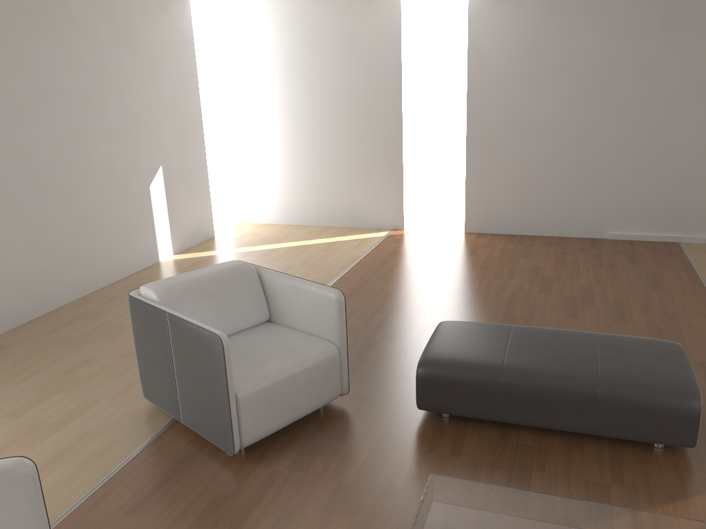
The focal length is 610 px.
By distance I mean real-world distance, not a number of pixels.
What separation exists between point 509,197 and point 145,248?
151 inches

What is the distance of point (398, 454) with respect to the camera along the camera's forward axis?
2.87 metres

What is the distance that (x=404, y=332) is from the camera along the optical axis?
13.9 ft

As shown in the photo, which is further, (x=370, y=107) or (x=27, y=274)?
(x=370, y=107)

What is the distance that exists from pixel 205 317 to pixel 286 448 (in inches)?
32.1

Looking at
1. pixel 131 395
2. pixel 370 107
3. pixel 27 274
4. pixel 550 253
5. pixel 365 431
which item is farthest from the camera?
pixel 370 107

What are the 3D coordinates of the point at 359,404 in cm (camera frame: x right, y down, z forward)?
(4, 76, 332)

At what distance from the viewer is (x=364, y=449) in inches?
115

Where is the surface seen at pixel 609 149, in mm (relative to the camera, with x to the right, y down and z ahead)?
(2583, -1161, 6149)

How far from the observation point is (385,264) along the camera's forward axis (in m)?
5.82

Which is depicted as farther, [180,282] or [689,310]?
[689,310]

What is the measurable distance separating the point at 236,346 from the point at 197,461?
606 mm

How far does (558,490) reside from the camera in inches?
102

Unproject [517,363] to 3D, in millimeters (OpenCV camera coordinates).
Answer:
(799, 481, 2970)

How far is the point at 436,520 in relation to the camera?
200 cm

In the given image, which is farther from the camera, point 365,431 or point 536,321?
point 536,321

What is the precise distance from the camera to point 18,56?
4.49 meters

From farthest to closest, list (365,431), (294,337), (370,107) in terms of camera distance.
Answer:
(370,107) > (294,337) > (365,431)

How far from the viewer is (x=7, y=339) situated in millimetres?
4380

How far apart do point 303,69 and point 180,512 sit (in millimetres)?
5489

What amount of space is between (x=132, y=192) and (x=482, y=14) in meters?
3.89

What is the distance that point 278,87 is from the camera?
7113 mm

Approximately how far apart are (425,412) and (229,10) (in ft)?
18.5
